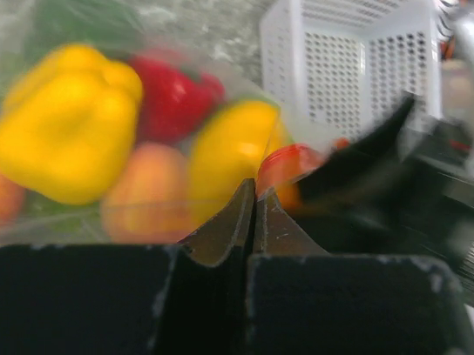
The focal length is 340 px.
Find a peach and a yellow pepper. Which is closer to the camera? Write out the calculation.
Peach: pixel (144, 210), depth: about 21.7 cm
Yellow pepper: pixel (66, 126), depth: about 18.7 cm
Compare the depths: 18.7 < 21.7
Closer: yellow pepper
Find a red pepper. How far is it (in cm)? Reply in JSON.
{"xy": [179, 100], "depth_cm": 24.4}
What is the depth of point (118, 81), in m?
0.213
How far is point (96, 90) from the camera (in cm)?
19.8
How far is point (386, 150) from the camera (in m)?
0.195
